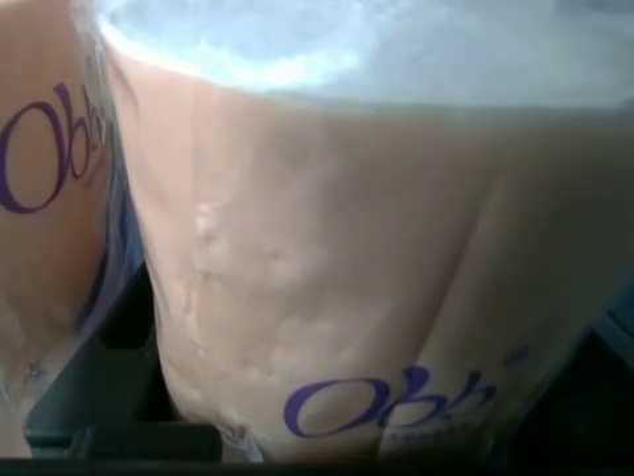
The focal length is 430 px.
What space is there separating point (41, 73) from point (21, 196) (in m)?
0.024

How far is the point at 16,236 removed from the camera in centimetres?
8.2

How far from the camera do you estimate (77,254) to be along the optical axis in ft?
0.326

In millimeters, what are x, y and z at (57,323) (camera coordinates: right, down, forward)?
(-60, 20, 98)

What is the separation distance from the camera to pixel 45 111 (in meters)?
0.081

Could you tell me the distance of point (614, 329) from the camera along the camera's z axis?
0.676ft

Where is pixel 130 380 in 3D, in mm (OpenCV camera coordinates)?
(-33, 25, 74)

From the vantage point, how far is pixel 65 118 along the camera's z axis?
88 mm

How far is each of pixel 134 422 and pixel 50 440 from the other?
0.012m

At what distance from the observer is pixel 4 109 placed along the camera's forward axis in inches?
2.87

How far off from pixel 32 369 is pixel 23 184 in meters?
0.044

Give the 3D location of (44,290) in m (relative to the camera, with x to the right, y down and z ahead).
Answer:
(-0.059, 0.011, 0.092)

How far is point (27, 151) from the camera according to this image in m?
0.079

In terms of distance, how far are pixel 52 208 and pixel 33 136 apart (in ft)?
0.051

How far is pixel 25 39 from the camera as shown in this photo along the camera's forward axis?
0.074 meters

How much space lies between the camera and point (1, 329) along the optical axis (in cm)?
8.6
